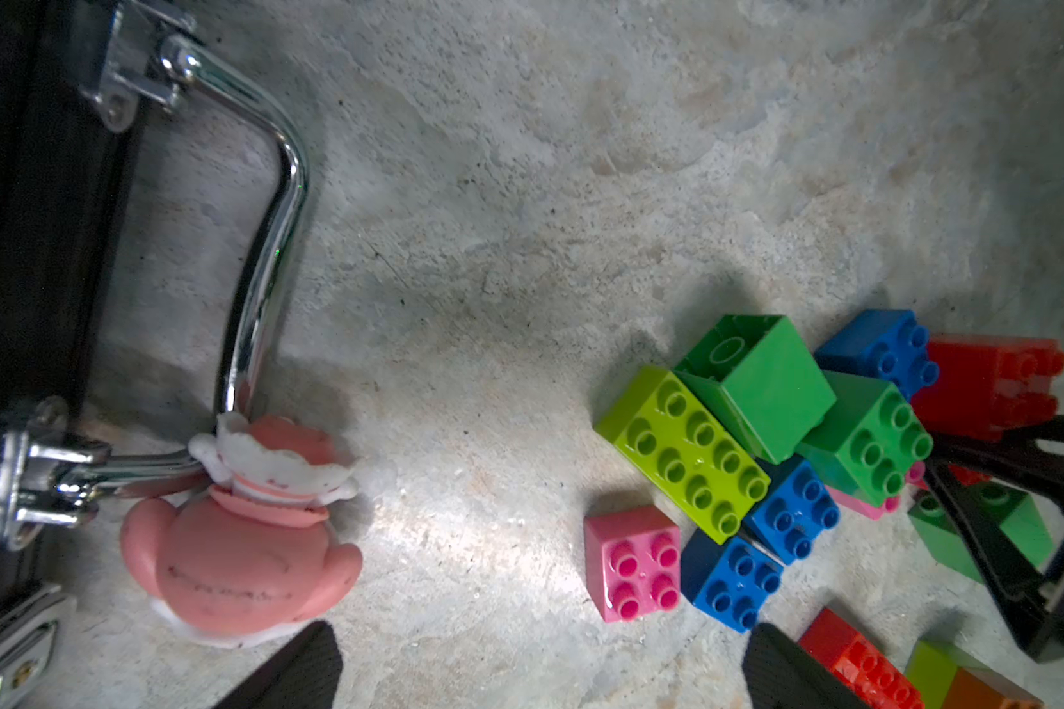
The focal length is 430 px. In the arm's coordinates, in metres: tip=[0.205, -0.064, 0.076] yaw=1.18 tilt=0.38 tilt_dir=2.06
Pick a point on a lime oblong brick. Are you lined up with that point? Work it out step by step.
Lime oblong brick: pixel (657, 425)
Where the gripper would land: (495, 504)
Error right in the image ≈ 0.054 m
Error up in the image ≈ 0.029 m
Image right, in the arm's axes = (cos(yaw), sin(yaw)) = (cos(1.18), sin(1.18)) = (0.381, 0.925)
Image up, in the arm's axes = (-sin(yaw), cos(yaw)) = (-0.925, 0.381)
Move = error right × image right + error up × image up = 0.054 × (0.381, 0.925) + 0.029 × (-0.925, 0.381) = (-0.006, 0.061) m
New position = tip + move = (0.205, -0.064) + (-0.006, 0.061) = (0.199, -0.003) m
Length of the move = √((-0.006)² + 0.061²) = 0.061 m
Lined up (within 0.02 m)? 0.061 ≥ 0.02, so no
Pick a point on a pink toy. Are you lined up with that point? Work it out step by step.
Pink toy: pixel (632, 542)
Where the gripper would land: (495, 504)
Error right in the image ≈ 0.047 m
Error up in the image ≈ -0.011 m
Image right, in the arm's axes = (cos(yaw), sin(yaw)) = (cos(1.18), sin(1.18)) = (0.381, 0.925)
Image up, in the arm's axes = (-sin(yaw), cos(yaw)) = (-0.925, 0.381)
Move = error right × image right + error up × image up = 0.047 × (0.381, 0.925) + (-0.011) × (-0.925, 0.381) = (0.028, 0.039) m
New position = tip + move = (0.205, -0.064) + (0.028, 0.039) = (0.233, -0.025) m
Length of the move = √(0.028² + 0.039²) = 0.048 m
Lined up (within 0.02 m)? 0.048 ≥ 0.02, so no
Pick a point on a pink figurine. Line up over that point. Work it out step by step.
Pink figurine: pixel (239, 564)
Where the gripper would land: (495, 504)
Error right in the image ≈ -0.070 m
Error up in the image ≈ 0.008 m, ignoring height (the point only appears below the landing spot because of the viewpoint)
Image right, in the arm's axes = (cos(yaw), sin(yaw)) = (cos(1.18), sin(1.18)) = (0.381, 0.925)
Image up, in the arm's axes = (-sin(yaw), cos(yaw)) = (-0.925, 0.381)
Move = error right × image right + error up × image up = -0.070 × (0.381, 0.925) + 0.008 × (-0.925, 0.381) = (-0.034, -0.062) m
New position = tip + move = (0.205, -0.064) + (-0.034, -0.062) = (0.171, -0.126) m
Length of the move = √((-0.034)² + (-0.062)²) = 0.071 m
Lined up already (within 0.02 m)? 0.071 ≥ 0.02, so no
